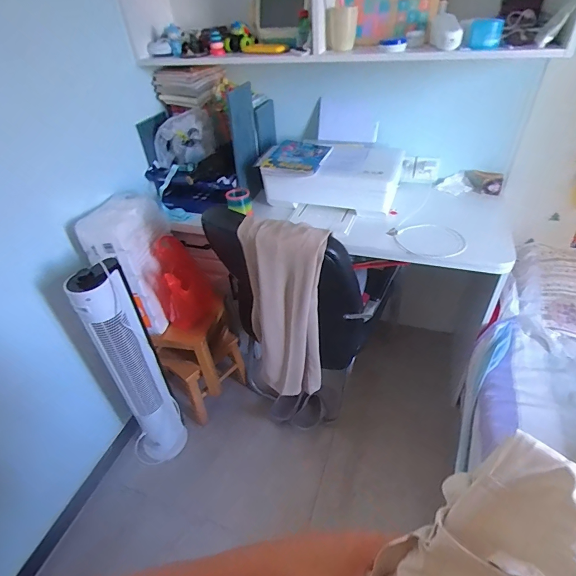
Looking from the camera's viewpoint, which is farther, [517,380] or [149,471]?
[149,471]

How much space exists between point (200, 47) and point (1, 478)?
162.0 cm

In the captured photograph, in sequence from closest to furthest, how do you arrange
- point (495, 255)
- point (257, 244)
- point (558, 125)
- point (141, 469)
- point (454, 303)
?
point (257, 244)
point (495, 255)
point (558, 125)
point (141, 469)
point (454, 303)

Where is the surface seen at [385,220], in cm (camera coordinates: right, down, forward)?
(33.0, -23.0, 123.5)

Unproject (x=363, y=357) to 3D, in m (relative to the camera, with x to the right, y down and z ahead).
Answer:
(0.324, 0.300, 1.575)

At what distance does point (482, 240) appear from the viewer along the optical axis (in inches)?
42.88

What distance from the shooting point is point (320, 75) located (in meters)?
1.36

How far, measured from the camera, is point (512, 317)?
120.8 cm

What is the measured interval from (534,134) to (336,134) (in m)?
0.67

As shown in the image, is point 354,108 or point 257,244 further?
point 354,108

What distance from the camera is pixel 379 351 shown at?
158.5cm

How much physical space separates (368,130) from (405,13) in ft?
1.22

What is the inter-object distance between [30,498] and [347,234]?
145.4 cm

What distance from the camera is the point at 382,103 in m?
1.30

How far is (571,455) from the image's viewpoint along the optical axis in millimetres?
913

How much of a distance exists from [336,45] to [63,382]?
1.46 m

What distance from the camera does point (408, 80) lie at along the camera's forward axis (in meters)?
1.25

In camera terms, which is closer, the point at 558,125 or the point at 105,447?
the point at 558,125

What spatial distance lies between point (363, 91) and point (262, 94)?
14.85 inches

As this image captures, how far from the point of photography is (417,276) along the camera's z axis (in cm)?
153.5

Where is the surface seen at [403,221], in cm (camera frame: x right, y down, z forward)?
(38.3, -21.9, 120.6)

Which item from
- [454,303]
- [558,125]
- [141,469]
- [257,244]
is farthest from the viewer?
[454,303]

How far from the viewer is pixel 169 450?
141.3 cm
